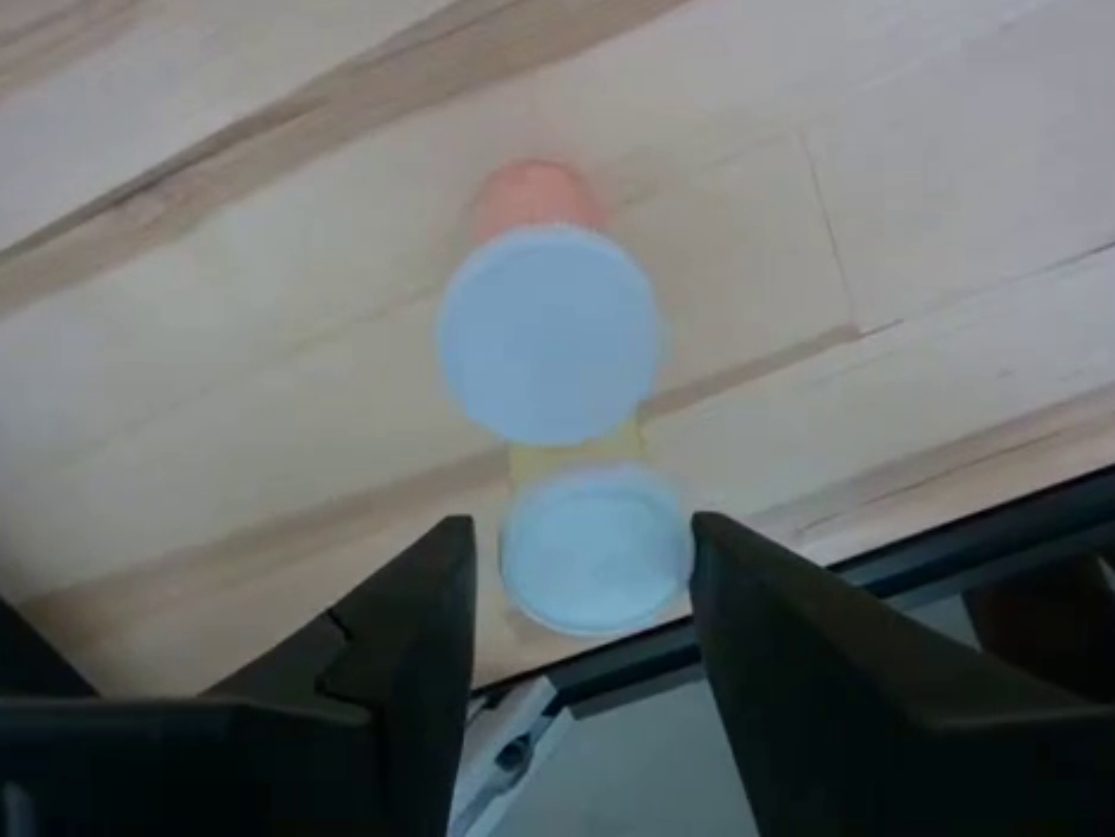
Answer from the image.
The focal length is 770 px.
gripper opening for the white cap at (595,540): 2.5 cm.
